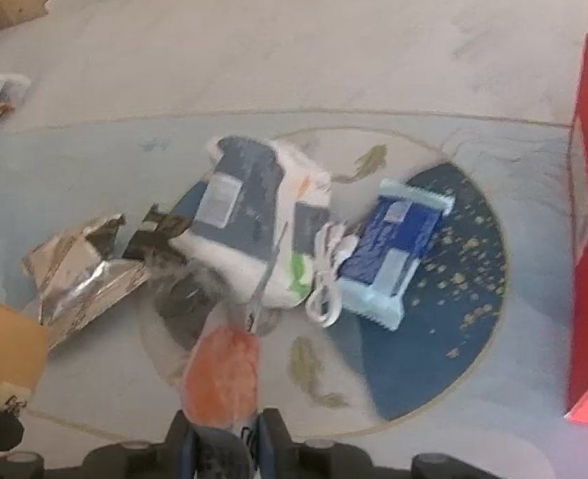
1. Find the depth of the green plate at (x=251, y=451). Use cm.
The camera can't see the green plate from here.
2. At which pixel can you see a blue packet, and how far away, in cm?
(x=396, y=248), 28.6 centimeters
3. What is the distance between the camera and pixel (x=152, y=418), in cm?
24.8 centimeters, roughly.
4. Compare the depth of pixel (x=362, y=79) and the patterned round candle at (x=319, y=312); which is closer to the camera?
I can't see the patterned round candle here.
